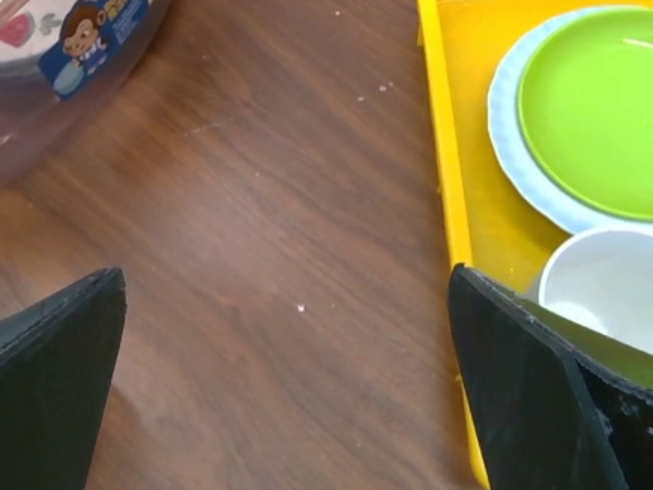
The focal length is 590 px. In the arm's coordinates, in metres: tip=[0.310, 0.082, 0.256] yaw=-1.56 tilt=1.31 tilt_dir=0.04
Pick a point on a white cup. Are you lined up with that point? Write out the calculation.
White cup: pixel (626, 283)
Going straight down, the gripper lands at: (333, 400)
Gap right in the image ≈ 0.163 m
Gap up in the image ≈ 0.048 m
Image right, in the arm's axes = (cos(yaw), sin(yaw)) = (cos(-1.56), sin(-1.56)) = (0.011, -1.000)
Image up, in the arm's axes = (-sin(yaw), cos(yaw)) = (1.000, 0.011)
Move = gap right × image right + gap up × image up = 0.163 × (0.011, -1.000) + 0.048 × (1.000, 0.011) = (0.050, -0.162) m
New position = tip + move = (0.310, 0.082) + (0.050, -0.162) = (0.360, -0.080) m
Length of the move = √(0.050² + (-0.162)²) = 0.170 m
Lined up (within 0.02 m)? 0.170 ≥ 0.02, so no
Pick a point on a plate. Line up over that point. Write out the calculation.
Plate: pixel (640, 101)
Going straight down, the gripper lands at: (333, 400)
Gap right in the image ≈ 0.207 m
Gap up in the image ≈ 0.175 m
Image right, in the arm's axes = (cos(yaw), sin(yaw)) = (cos(-1.56), sin(-1.56)) = (0.011, -1.000)
Image up, in the arm's axes = (-sin(yaw), cos(yaw)) = (1.000, 0.011)
Move = gap right × image right + gap up × image up = 0.207 × (0.011, -1.000) + 0.175 × (1.000, 0.011) = (0.177, -0.205) m
New position = tip + move = (0.310, 0.082) + (0.177, -0.205) = (0.487, -0.123) m
Length of the move = √(0.177² + (-0.205)²) = 0.271 m
Lined up already (within 0.02 m)? 0.271 ≥ 0.02, so no
